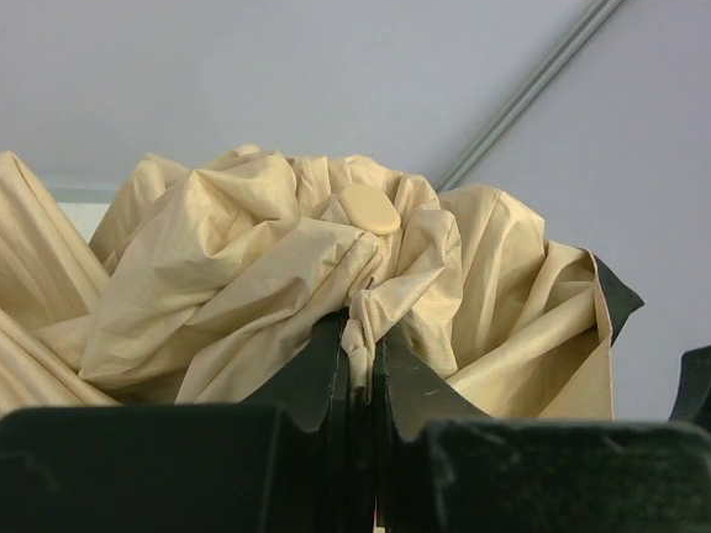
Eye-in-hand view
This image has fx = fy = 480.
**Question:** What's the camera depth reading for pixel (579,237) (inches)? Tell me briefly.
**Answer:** Somewhere near 31.4 in.

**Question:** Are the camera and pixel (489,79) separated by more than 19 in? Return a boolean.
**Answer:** true

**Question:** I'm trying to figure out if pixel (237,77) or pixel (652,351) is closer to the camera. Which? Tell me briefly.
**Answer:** Pixel (237,77), I think.

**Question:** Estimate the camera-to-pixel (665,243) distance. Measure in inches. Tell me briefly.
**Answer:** It's about 27.6 in away.

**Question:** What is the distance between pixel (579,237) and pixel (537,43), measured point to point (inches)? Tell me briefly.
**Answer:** It comes to 12.8 in.

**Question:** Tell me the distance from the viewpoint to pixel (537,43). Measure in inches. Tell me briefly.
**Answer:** Close to 30.4 in.

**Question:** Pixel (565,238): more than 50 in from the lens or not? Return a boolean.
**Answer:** false

